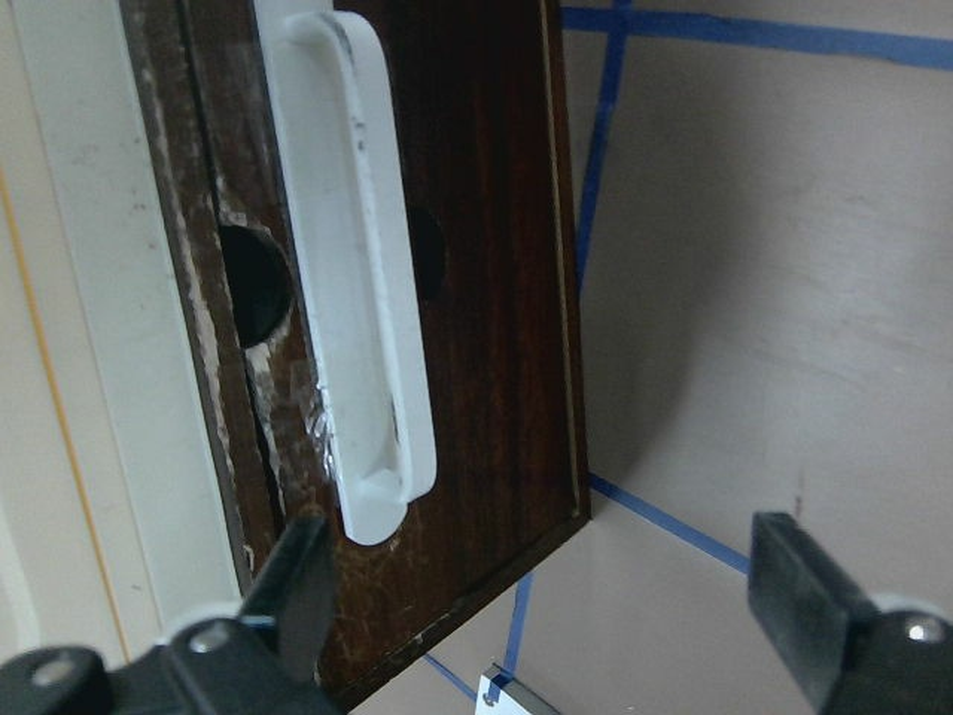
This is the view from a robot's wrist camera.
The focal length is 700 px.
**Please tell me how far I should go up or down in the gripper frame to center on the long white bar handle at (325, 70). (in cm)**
The gripper should go 11.3 centimeters up.

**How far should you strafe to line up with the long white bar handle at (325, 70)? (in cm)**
My estimate is 6.4 centimeters left.

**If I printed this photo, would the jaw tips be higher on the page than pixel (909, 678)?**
Yes.

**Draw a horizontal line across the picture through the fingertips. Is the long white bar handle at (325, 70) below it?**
No.

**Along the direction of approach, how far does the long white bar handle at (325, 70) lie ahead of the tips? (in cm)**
About 8.1 centimeters.

